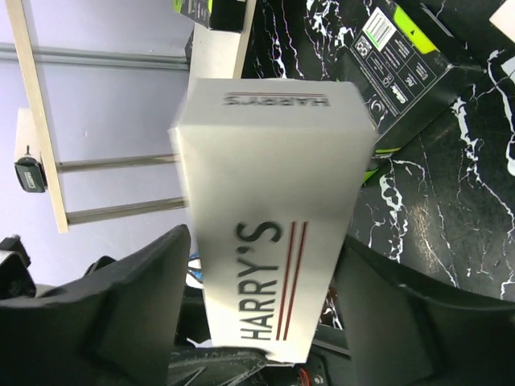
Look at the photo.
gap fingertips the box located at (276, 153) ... 6.8 centimetres
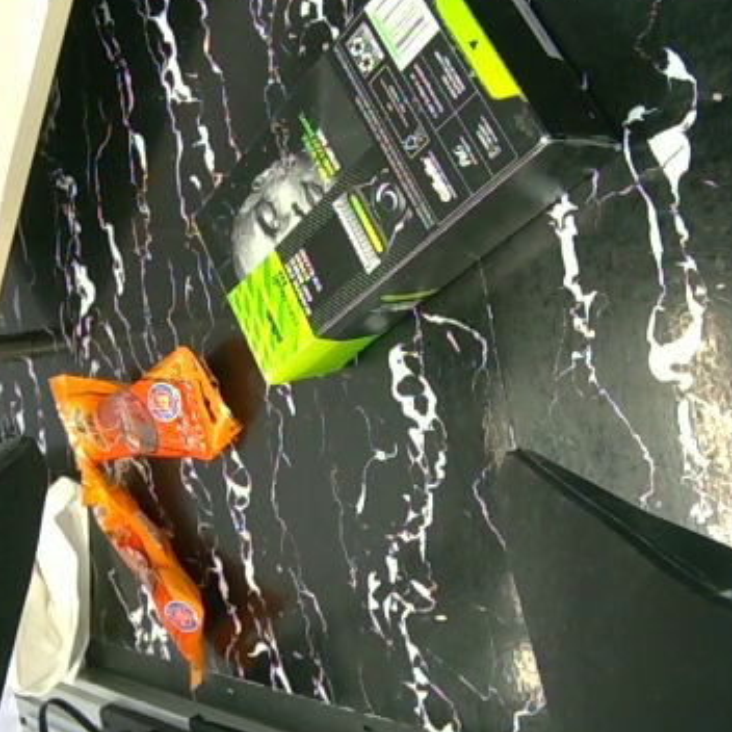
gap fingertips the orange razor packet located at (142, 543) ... 44.7 centimetres
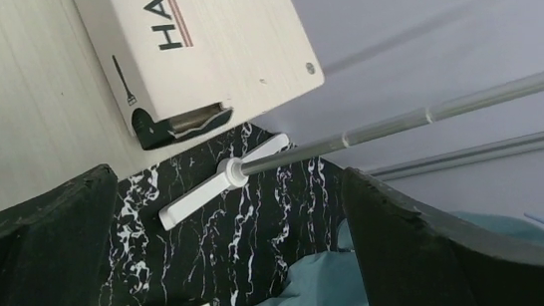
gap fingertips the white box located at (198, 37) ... 10.7 centimetres
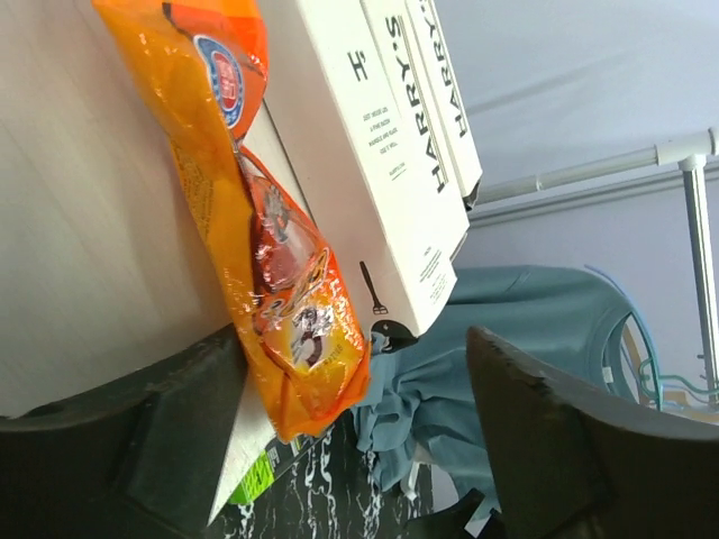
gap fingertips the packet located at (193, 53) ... 9.3 centimetres
